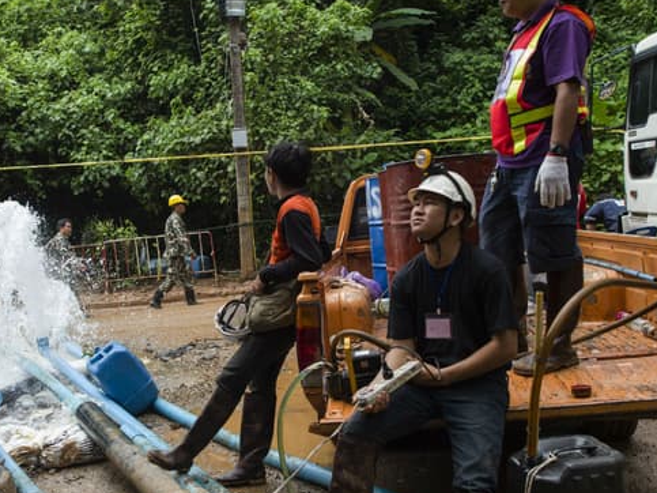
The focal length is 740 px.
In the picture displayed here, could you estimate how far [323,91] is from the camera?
1483 centimetres

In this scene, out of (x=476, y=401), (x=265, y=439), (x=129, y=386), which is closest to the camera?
(x=476, y=401)

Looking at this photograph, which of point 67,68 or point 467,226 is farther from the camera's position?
point 67,68

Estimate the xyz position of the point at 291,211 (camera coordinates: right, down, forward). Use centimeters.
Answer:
(-21, -20, 419)

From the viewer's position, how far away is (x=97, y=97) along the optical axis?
15461 mm

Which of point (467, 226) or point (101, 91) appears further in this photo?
point (101, 91)

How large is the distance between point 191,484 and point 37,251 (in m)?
7.85

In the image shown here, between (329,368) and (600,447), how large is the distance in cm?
118

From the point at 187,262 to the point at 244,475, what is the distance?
802 cm

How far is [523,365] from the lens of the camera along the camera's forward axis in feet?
12.1

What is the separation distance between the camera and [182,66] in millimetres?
15368

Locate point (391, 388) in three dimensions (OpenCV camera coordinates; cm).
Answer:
(23, 53, 277)

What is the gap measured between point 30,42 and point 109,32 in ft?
8.08

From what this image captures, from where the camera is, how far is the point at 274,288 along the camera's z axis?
4218 millimetres

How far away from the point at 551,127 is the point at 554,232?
0.50 metres

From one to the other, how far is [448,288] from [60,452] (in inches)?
118

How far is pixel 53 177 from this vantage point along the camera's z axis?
50.2ft

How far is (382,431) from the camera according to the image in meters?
2.97

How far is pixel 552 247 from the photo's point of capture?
354 centimetres

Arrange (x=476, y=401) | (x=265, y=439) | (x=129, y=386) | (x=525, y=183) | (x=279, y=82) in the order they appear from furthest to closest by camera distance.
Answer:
(x=279, y=82)
(x=129, y=386)
(x=265, y=439)
(x=525, y=183)
(x=476, y=401)

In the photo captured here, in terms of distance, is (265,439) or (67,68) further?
(67,68)

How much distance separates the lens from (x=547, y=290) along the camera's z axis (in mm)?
3704

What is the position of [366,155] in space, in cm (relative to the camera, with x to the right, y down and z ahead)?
(77, -186, 1527)
